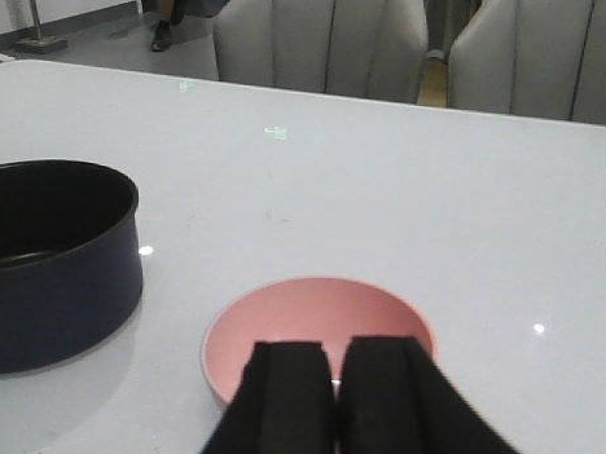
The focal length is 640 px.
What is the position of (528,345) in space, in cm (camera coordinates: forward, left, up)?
(45.6, -16.2, -8.5)

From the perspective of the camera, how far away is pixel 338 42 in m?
1.442

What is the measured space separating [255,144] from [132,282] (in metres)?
0.356

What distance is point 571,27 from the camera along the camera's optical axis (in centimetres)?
123.9

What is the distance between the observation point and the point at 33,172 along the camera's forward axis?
53.6cm

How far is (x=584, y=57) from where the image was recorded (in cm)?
124.6

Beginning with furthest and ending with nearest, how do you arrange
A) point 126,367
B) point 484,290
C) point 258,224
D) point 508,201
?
point 508,201 → point 258,224 → point 484,290 → point 126,367

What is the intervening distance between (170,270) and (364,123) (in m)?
0.414

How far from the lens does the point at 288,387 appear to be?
10.0 centimetres

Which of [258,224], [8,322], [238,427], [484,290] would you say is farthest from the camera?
[258,224]

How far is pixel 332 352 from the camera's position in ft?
1.408

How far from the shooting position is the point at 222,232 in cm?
59.9

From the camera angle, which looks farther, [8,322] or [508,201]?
[508,201]

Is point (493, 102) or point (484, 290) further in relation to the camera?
point (493, 102)

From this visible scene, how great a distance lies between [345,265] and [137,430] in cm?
22.7

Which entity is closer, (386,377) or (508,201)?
(386,377)

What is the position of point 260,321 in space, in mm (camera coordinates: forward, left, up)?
(418, 27, -62)

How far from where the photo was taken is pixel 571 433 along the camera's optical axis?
38.4 cm

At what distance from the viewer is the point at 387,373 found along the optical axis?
0.105m

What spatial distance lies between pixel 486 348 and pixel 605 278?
0.495 feet

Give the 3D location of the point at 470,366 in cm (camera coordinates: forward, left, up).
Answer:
(43.7, -11.5, -9.6)

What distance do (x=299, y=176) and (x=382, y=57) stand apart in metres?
0.738

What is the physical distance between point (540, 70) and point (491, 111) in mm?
126
